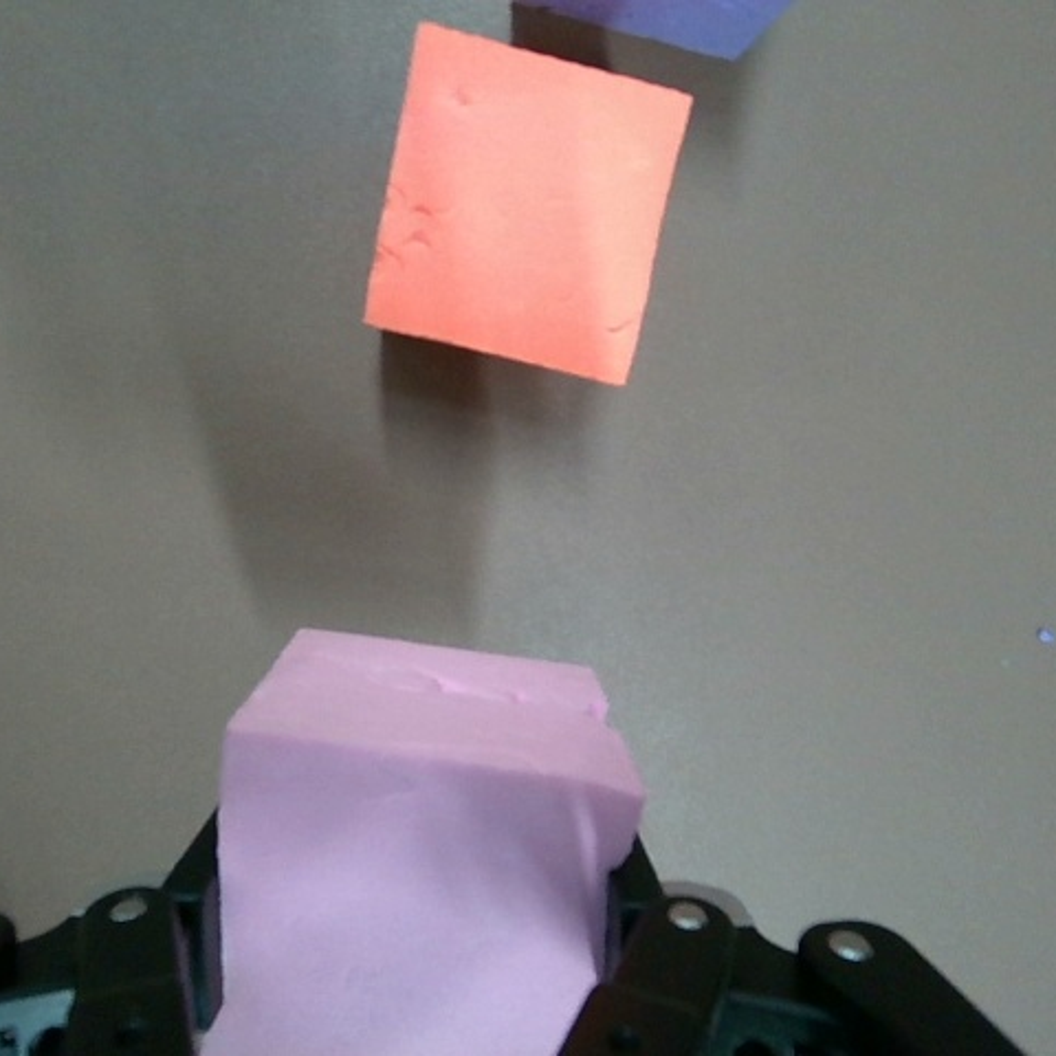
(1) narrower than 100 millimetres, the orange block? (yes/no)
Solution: Yes.
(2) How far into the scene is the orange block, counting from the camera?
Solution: 181 millimetres.
